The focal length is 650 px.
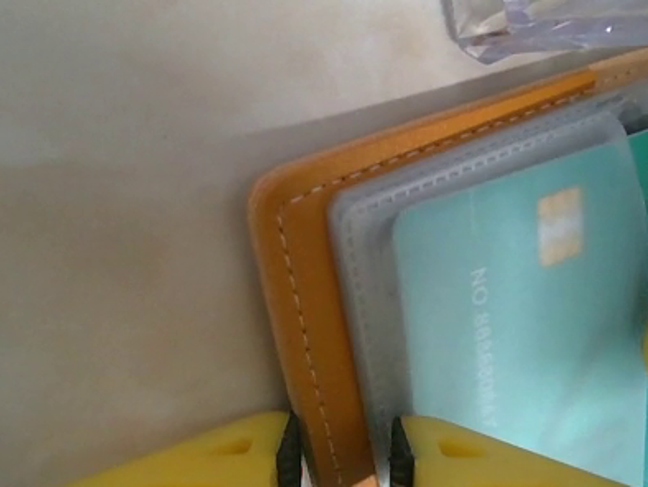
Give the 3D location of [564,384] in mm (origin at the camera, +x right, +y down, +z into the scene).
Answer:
(39, 23, 105)

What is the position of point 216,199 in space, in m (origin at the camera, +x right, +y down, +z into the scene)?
(-0.013, -0.005, 0.079)

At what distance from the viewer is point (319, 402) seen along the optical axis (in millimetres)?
89

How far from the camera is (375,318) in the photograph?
8.6cm

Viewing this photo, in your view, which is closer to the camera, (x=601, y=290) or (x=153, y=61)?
(x=153, y=61)

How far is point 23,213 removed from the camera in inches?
2.75

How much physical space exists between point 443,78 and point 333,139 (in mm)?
18

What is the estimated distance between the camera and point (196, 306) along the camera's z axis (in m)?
0.083

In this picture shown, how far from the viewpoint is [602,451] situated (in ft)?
0.376

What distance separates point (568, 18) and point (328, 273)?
4.8 cm

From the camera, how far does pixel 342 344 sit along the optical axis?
3.44 inches

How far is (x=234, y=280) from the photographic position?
84mm

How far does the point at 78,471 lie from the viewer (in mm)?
83

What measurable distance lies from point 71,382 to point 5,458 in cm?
1.1

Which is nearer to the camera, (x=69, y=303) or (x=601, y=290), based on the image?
(x=69, y=303)

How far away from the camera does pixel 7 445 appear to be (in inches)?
3.06

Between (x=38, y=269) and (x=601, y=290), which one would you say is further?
(x=601, y=290)

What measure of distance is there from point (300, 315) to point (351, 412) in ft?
0.058

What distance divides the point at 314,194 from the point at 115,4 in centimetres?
3.1

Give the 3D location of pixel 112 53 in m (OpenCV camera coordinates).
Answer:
(-0.022, -0.020, 0.068)
